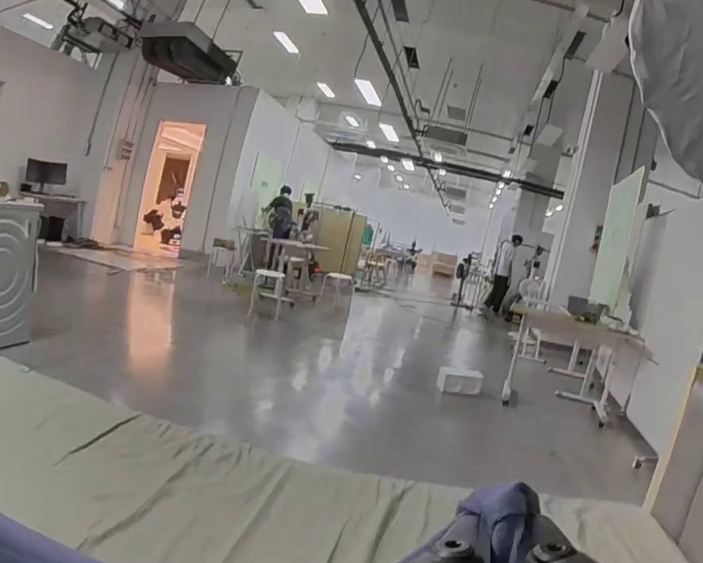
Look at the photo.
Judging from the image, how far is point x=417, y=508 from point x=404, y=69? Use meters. roughly 8.16 m
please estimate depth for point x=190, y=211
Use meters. roughly 7.34 m
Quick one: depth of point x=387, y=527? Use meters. roughly 0.75 m
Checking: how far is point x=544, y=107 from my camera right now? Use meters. roughly 6.66 m
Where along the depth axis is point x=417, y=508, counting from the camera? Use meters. roughly 0.82 m
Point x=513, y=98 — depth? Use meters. roughly 7.23 m
